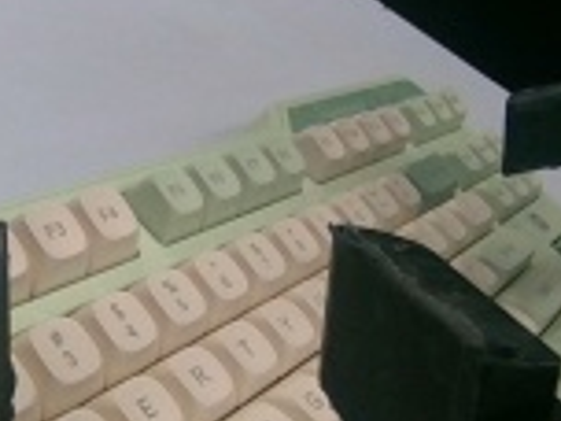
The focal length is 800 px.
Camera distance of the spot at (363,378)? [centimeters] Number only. 10.4
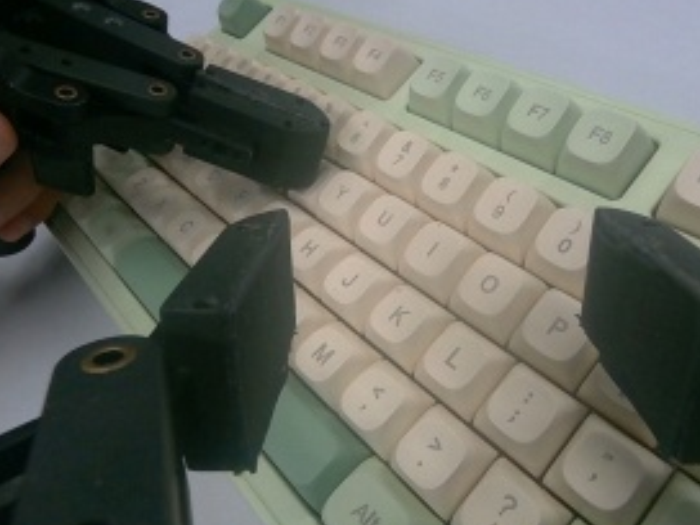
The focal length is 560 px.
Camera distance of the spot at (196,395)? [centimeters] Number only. 7.5
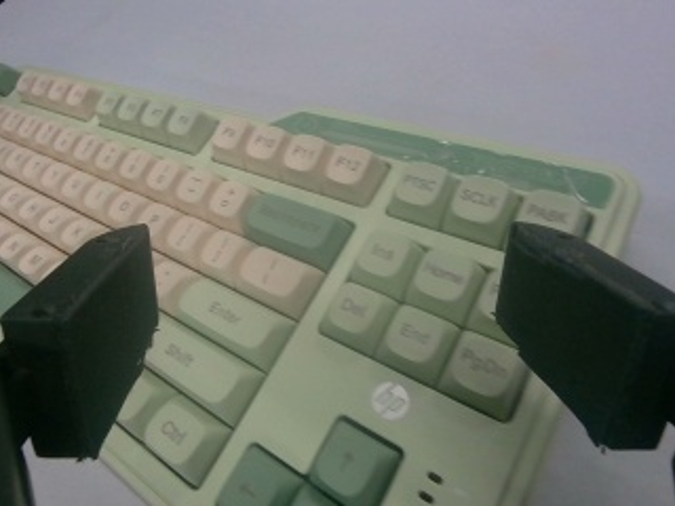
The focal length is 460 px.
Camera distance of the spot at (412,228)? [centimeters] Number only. 14.9
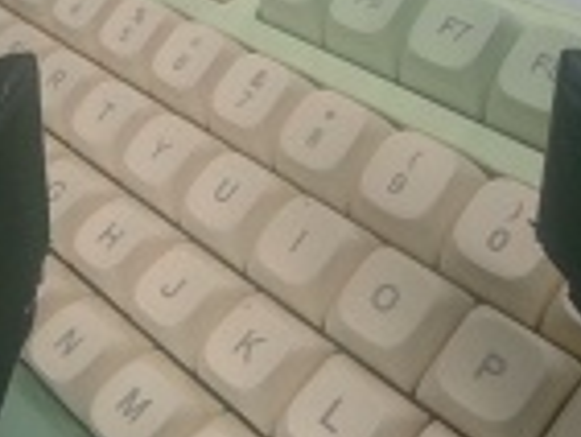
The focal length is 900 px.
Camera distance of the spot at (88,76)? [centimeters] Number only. 19.1
